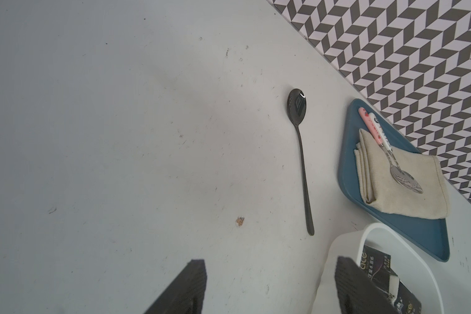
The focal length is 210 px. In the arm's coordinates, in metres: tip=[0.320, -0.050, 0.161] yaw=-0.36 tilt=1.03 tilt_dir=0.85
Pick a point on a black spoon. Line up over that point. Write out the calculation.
Black spoon: at (296, 102)
Spot straight below the gripper: (182, 255)
Offset right in the picture ≈ 0.147 m
Offset up in the picture ≈ 0.211 m
Picture right, in the arm's axes = (cos(yaw), sin(yaw)) = (cos(-0.36), sin(-0.36)) = (0.936, -0.352)
Picture up, in the arm's axes = (-sin(yaw), cos(yaw)) = (0.352, 0.936)
Move = offset right × picture right + offset up × picture up = 0.147 × (0.936, -0.352) + 0.211 × (0.352, 0.936) = (0.212, 0.146) m
Goal = tip + move = (0.320, -0.050) + (0.212, 0.146) = (0.532, 0.096) m
Length of the move = √(0.212² + 0.146²) = 0.257 m
Lined up already (within 0.02 m)? 0.257 ≥ 0.02, so no
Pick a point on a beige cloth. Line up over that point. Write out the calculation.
Beige cloth: at (385, 194)
Spot straight below the gripper: (182, 255)
Offset right in the picture ≈ 0.320 m
Offset up in the picture ≈ 0.087 m
Picture right, in the arm's axes = (cos(yaw), sin(yaw)) = (cos(-0.36), sin(-0.36)) = (0.936, -0.352)
Picture up, in the arm's axes = (-sin(yaw), cos(yaw)) = (0.352, 0.936)
Move = offset right × picture right + offset up × picture up = 0.320 × (0.936, -0.352) + 0.087 × (0.352, 0.936) = (0.330, -0.031) m
Goal = tip + move = (0.320, -0.050) + (0.330, -0.031) = (0.650, -0.081) m
Length of the move = √(0.330² + (-0.031)²) = 0.331 m
Lined up already (within 0.02 m)? 0.331 ≥ 0.02, so no
